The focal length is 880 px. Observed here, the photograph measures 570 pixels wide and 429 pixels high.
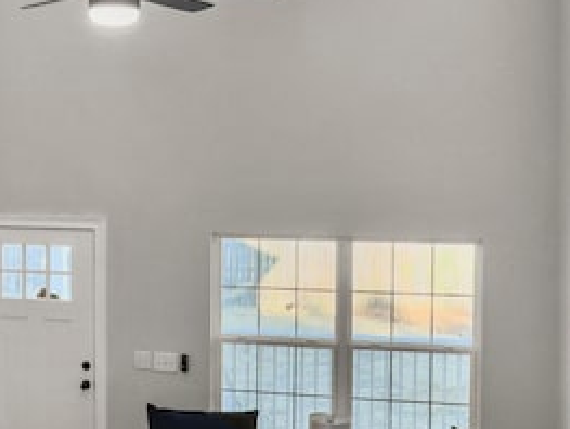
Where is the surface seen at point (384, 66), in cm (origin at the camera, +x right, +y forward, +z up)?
(66, 595, 100)

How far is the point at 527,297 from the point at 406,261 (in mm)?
793

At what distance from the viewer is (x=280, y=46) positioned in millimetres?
6011

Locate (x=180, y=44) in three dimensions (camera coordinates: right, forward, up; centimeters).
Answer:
(-73, 608, 119)

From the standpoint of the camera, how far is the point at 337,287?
6166mm

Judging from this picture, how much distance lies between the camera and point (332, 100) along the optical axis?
6.00 metres

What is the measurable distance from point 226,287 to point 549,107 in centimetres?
245

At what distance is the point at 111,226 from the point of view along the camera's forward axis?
20.5 feet

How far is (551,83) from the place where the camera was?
5837 millimetres

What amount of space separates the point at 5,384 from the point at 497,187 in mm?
3754

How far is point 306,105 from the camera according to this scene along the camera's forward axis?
6.02m

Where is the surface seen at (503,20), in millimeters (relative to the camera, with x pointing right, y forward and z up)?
(1405, 5841, 1264)

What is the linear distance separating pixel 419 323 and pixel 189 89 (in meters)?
2.24

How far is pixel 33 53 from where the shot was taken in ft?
20.4

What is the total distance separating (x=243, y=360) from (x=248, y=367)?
0.18 ft

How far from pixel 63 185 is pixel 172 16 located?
4.74ft

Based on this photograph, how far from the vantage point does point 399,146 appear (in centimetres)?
598

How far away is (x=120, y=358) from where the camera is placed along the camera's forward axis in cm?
629
